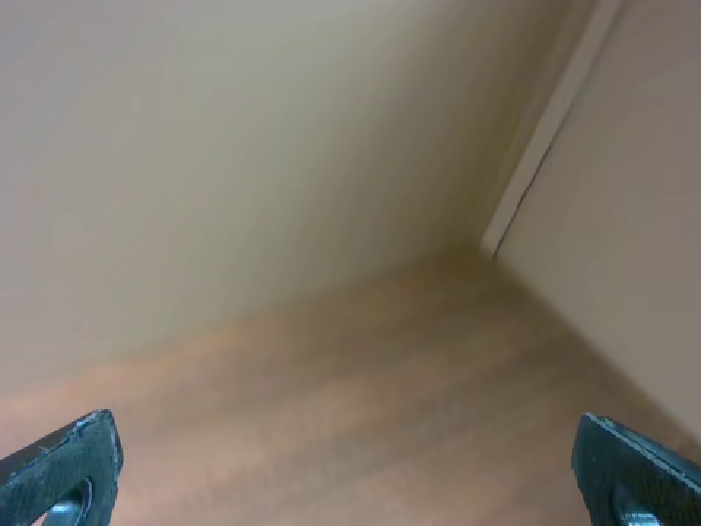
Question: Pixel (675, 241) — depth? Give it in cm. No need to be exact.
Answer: 56 centimetres.

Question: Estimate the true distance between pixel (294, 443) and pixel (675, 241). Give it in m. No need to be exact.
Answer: 0.50 metres.

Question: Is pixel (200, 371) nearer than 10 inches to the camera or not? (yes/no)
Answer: No.

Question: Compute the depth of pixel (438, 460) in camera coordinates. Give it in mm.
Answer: 510 millimetres.

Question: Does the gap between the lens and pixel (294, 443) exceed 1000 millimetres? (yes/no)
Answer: No.

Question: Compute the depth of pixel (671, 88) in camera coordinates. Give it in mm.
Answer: 527 millimetres.

